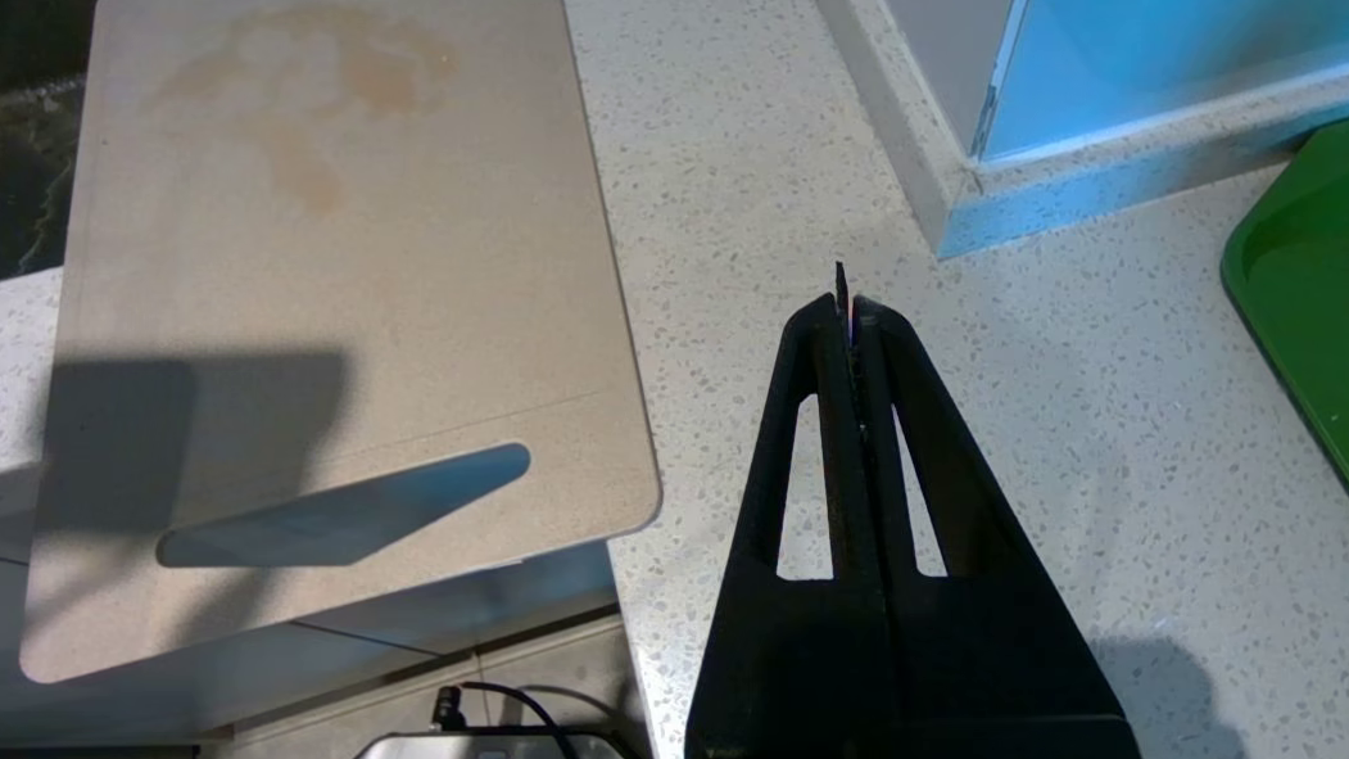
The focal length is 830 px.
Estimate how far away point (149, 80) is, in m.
0.435
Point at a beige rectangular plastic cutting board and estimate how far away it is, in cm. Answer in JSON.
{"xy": [331, 260], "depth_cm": 38.8}
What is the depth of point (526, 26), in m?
0.443
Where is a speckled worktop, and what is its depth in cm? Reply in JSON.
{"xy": [768, 144], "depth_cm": 40.8}
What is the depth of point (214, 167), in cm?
41.1
